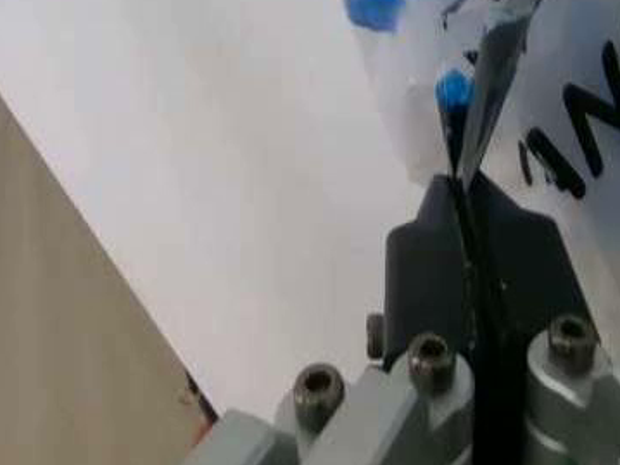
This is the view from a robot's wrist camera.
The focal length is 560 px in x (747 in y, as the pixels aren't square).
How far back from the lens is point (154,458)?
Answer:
I'd say 192.4 cm.
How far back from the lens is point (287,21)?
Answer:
I'd say 35.1 cm.
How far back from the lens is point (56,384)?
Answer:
I'd say 187.6 cm.
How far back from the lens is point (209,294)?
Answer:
I'd say 66.3 cm.
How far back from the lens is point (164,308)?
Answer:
I'd say 80.8 cm.
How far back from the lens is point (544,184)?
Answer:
I'd say 24.2 cm.
